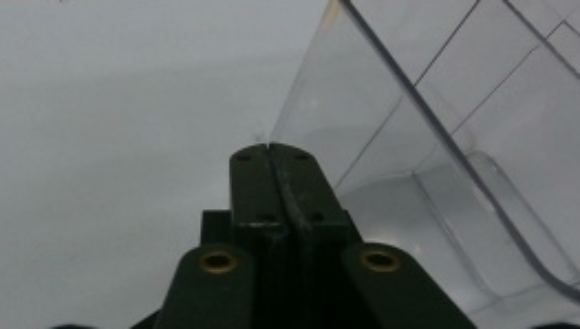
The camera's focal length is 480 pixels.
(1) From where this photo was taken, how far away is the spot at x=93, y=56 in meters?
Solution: 0.187 m
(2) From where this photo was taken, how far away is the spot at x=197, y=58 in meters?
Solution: 0.204 m
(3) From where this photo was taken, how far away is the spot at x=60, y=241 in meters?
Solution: 0.143 m
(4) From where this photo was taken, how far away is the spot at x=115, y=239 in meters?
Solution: 0.149 m
